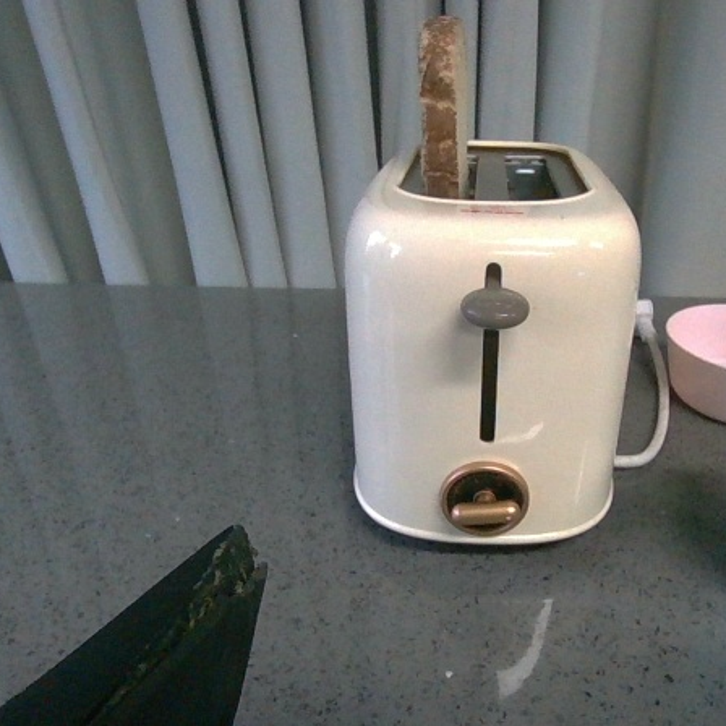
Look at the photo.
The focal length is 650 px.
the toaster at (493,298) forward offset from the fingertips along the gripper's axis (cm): 14
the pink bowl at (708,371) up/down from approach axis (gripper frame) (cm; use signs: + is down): 12
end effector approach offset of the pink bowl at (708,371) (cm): 28
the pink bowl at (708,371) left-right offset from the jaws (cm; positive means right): 15
